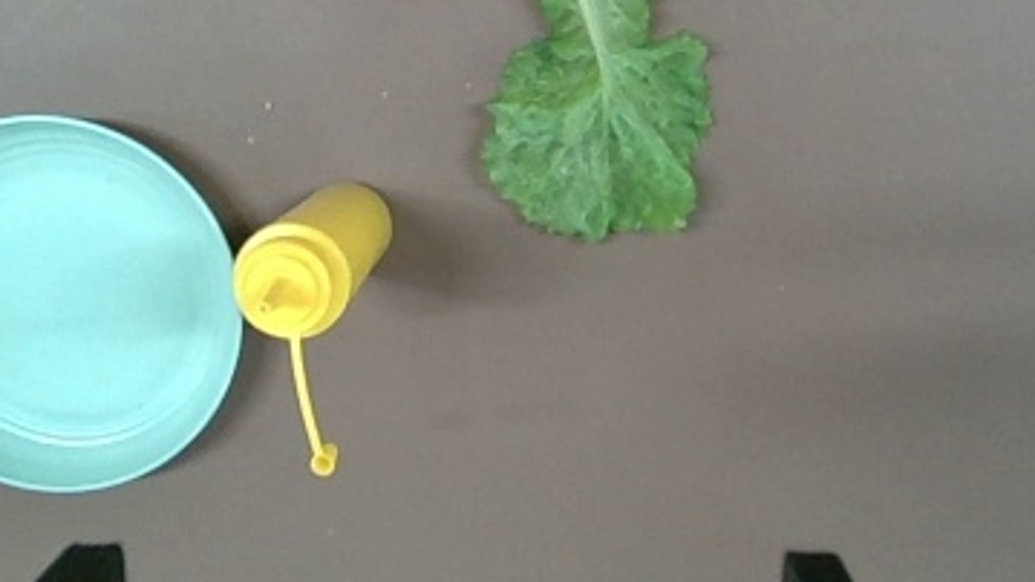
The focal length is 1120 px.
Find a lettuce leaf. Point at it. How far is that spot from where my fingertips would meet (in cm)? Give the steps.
Where the fingertips would meet: at (464, 578), depth ≈ 16.4 cm
Lettuce leaf: at (603, 108), depth ≈ 55.9 cm
Ahead = object depth - fingertip depth = 55.9 - 16.4 = 39.5 cm
Right of the fingertips ≈ 4.4 cm
Down from the fingertips ≈ -9.2 cm
Total distance = sqrt(ahead^2 + right^2 + down^2) = sqrt(39.5^2 + 4.4^2 + (-9.2)^2) = 40.8 cm
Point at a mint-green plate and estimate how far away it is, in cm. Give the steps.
Pixel: (47, 303)
Edges: (17, 119), (79, 492)
Size in the image = sqrt((79 - 17)^2 + (492 - 119)^2) = 378 px
Real size ≈ 19.7 cm
Distance = focal length * real size / size in the image = 1120 * 19.7 / 378 = 58.4 cm
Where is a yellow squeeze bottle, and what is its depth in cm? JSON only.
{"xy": [304, 266], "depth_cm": 43.1}
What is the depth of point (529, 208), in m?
0.581
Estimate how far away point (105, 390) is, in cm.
59.1
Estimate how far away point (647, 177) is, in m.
0.568
